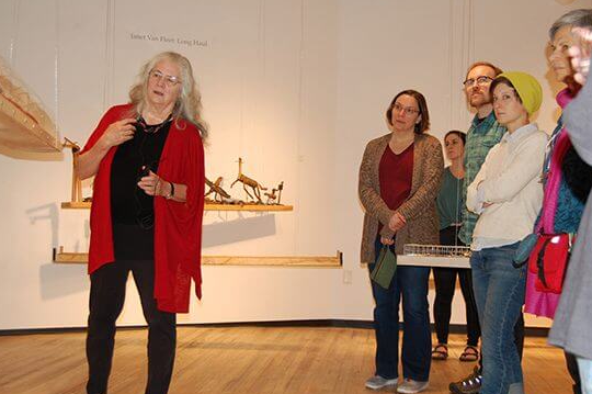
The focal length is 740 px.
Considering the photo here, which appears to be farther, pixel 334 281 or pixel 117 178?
pixel 334 281

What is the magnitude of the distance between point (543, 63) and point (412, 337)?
3.71m

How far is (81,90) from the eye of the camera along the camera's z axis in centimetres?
574

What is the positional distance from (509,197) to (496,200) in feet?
0.18

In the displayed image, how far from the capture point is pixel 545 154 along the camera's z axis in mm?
2671

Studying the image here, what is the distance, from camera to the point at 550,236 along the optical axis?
2076 mm

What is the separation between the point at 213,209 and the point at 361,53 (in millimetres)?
2001

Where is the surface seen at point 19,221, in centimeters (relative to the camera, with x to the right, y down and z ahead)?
(-205, 18, 545)

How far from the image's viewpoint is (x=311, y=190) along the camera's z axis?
21.3 feet

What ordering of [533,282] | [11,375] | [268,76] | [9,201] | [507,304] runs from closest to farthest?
1. [533,282]
2. [507,304]
3. [11,375]
4. [9,201]
5. [268,76]

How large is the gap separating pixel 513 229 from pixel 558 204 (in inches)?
23.1

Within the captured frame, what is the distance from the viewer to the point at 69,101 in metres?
5.70

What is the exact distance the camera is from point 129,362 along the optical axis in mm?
4300

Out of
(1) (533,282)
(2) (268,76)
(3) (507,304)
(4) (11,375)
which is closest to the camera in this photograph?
(1) (533,282)

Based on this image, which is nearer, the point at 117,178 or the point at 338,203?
the point at 117,178

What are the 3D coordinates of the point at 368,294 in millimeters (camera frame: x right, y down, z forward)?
(633, 847, 6443)

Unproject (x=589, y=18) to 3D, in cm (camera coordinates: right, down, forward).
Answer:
(92, -56, 233)

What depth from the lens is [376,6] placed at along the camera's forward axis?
6566 millimetres

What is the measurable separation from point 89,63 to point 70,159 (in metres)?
0.77

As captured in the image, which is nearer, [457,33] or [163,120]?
[163,120]

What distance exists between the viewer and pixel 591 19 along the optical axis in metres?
2.32

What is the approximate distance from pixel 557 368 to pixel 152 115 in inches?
119

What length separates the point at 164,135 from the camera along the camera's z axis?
2.98 meters
